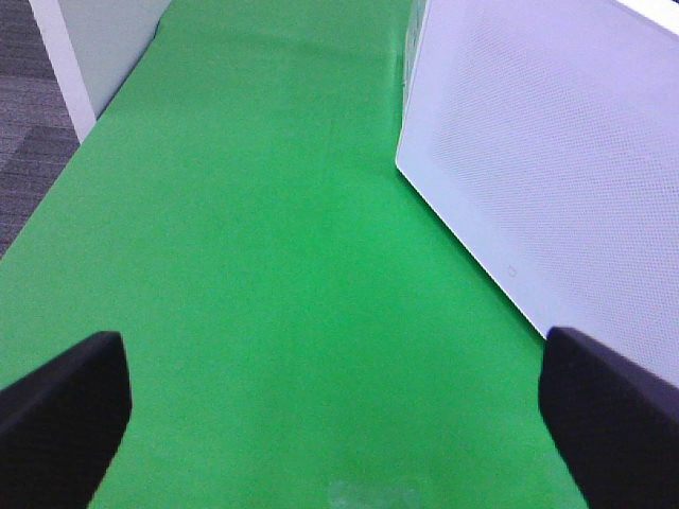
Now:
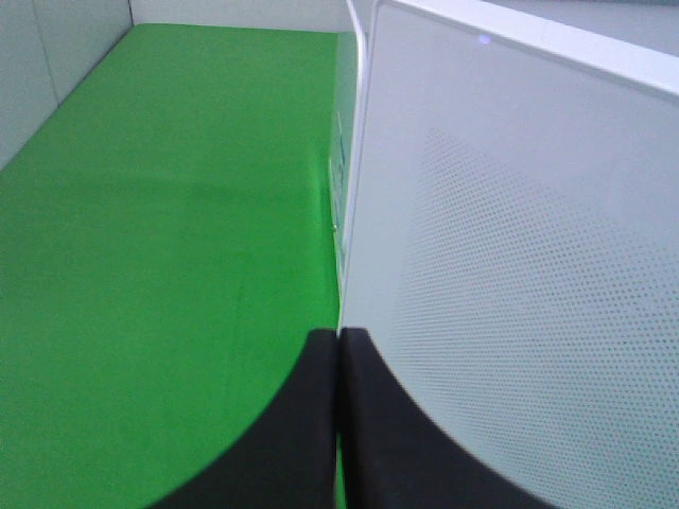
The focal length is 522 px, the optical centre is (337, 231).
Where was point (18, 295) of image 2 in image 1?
[185, 103]
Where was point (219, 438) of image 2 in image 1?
[318, 196]
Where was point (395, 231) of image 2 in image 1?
[445, 62]
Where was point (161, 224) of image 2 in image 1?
[277, 68]
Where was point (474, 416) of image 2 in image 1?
[474, 177]
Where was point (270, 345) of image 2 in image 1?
[351, 152]
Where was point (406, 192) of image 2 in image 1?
[455, 35]
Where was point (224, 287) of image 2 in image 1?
[322, 115]
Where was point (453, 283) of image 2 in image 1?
[473, 92]
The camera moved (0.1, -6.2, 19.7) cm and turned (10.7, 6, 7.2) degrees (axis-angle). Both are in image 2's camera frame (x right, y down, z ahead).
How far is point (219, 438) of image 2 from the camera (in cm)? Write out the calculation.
Same point in image 1: (318, 196)
Lens distortion: small
Corrected for the turn = (318, 196) rotated by (-10.7, -6, -7.2) degrees = (264, 300)
Shift in y = 300 - 438 = -138 px
Pixels from centre = 300 - 231 = 69 px
Depth = (focal length * move down - pixels from centre * move ahead) / shift = (522 * (-6.2) - 69 * 19.7) / (-138) = (-3236.4 - 1359.3) / (-138) = -4595.7 / (-138) = 33.3 cm
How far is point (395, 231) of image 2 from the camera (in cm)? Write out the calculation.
Same point in image 1: (445, 62)
Lens distortion: small
Corrected for the turn = (445, 62) rotated by (-10.7, -6, -7.2) degrees = (371, 158)
Shift in y = 158 - 231 = -73 px
Pixels from centre = 158 - 231 = -73 px
Depth = (focal length * move down - pixels from centre * move ahead) / shift = (522 * (-6.2) - (-73) * 19.7) / (-73) = (-3236.4 - (-1438.1)) / (-73) = -1798.3 / (-73) = 24.6 cm
